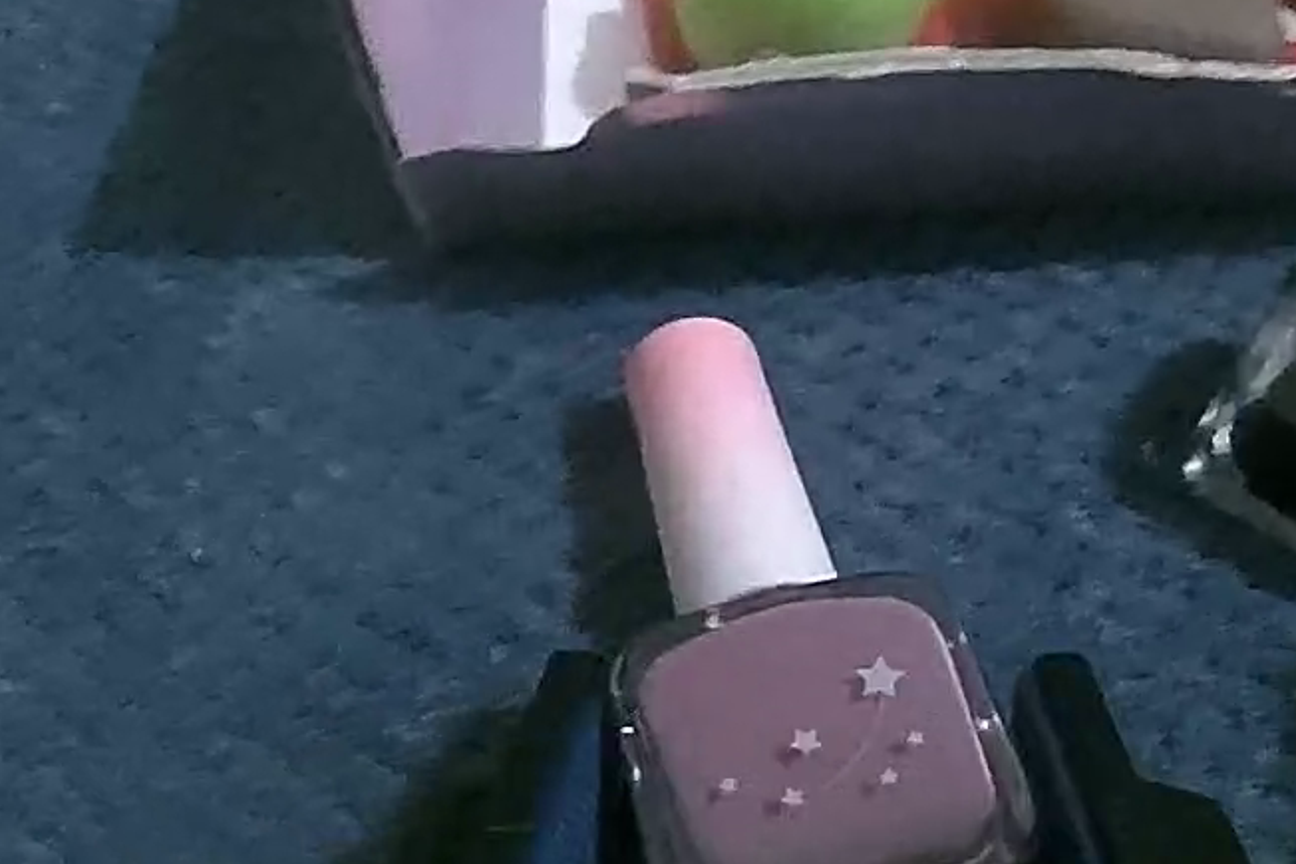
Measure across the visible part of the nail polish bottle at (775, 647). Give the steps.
True span ~ 3.1 cm
Opposite edges: (616, 691), (938, 603)
Span in pixels = sqrt((938 - 616)**2 + (691 - 603)**2) = 334 px
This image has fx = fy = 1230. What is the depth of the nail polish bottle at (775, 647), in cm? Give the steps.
Distance from the camera = focal length * true span / span in pixels = 1230 * 3.1 / 334 = 11.4 cm
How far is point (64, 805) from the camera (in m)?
0.116
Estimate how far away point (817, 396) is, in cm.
16.3
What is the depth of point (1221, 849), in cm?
8.4
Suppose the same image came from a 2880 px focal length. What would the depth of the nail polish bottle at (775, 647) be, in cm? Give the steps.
Distance from the camera = focal length * true span / span in pixels = 2880 * 3.1 / 334 = 26.7 cm
